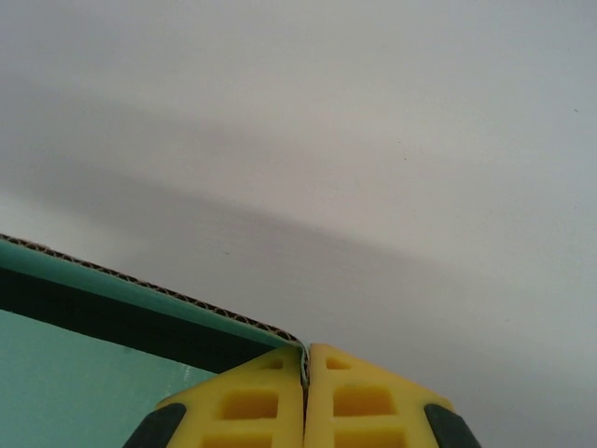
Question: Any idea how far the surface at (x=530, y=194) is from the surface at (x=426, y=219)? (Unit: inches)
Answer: approximately 3in

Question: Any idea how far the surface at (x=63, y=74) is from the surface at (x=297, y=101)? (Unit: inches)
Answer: approximately 8in

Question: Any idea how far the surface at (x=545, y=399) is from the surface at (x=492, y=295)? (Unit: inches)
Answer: approximately 2in

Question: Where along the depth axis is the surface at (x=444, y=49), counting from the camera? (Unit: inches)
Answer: approximately 13in

